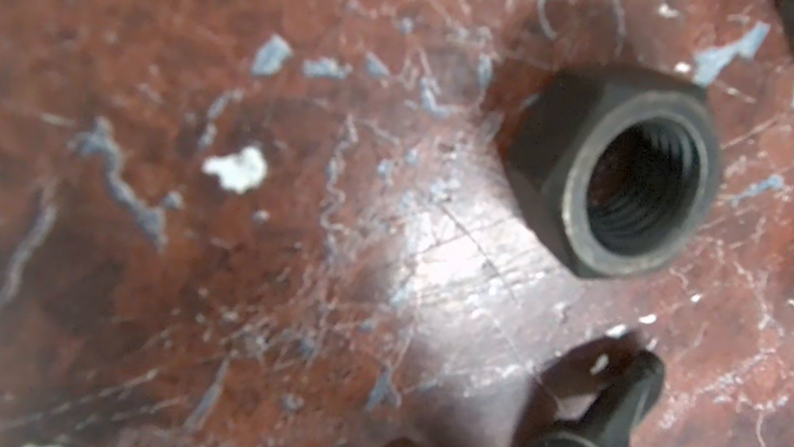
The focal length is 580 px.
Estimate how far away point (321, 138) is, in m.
0.07
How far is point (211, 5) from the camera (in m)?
0.06
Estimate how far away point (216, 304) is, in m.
0.07
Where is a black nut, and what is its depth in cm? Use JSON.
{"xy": [647, 182], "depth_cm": 8.0}
